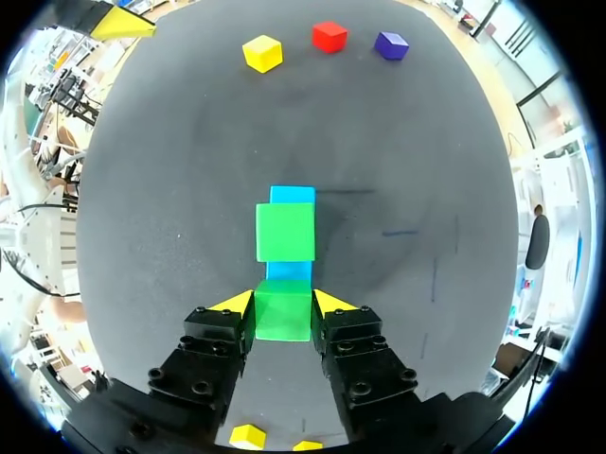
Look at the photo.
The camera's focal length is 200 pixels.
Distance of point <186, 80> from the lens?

Approx. 7.0 in

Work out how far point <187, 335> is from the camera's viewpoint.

Approx. 2.5 in

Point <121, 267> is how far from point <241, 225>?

Approx. 6.2 in

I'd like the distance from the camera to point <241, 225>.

Approx. 6.3 in

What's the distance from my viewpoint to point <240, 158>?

Approx. 6.5 in

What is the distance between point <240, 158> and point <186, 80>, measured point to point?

Approx. 5.7 in

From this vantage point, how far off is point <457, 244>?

Approx. 6.0 in

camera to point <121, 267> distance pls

Approx. 6.3 in

